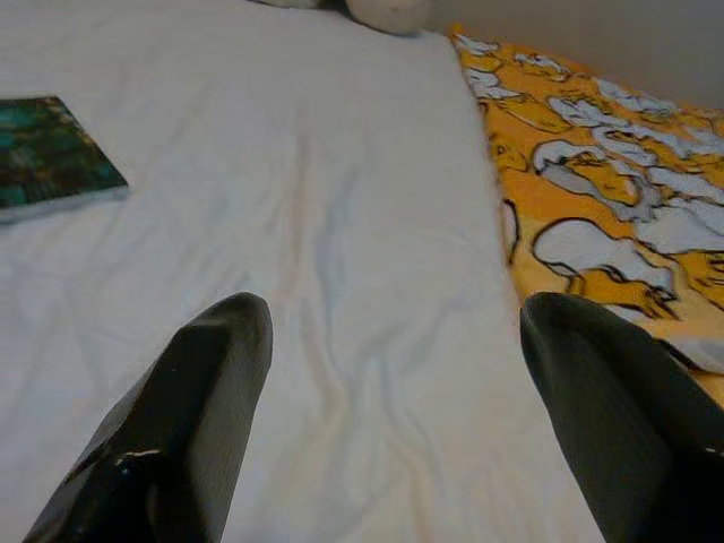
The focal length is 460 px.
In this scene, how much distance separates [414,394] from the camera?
0.942 feet

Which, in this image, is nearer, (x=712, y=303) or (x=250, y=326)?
(x=250, y=326)

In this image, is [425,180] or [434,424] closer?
[434,424]

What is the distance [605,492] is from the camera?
0.237 ft

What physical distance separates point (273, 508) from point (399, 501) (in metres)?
0.065

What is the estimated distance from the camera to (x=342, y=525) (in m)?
0.225

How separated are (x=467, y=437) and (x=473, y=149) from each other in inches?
16.11

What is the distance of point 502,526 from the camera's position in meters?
0.242

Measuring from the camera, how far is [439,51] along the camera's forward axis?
36.33 inches

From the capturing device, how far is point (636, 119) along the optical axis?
0.867 metres

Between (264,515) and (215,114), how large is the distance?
41.9 cm

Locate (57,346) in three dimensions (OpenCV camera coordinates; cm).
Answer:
(-16.6, 4.3, 25.3)

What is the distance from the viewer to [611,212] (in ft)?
1.724

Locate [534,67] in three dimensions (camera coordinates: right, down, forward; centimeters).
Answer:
(36.6, -42.2, 96.4)

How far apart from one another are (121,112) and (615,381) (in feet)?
1.675

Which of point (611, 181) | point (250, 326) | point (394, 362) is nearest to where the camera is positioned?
point (250, 326)

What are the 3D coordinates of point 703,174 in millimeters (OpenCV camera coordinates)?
(536, -146, 717)

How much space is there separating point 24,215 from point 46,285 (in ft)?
0.241

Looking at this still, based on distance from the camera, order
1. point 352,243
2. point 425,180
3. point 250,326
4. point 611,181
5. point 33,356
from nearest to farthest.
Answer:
point 250,326
point 33,356
point 352,243
point 425,180
point 611,181

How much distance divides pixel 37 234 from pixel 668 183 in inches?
29.10

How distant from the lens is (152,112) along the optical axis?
47.6 cm

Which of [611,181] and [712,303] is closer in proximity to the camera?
[712,303]

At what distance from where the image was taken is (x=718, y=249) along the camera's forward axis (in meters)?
0.515
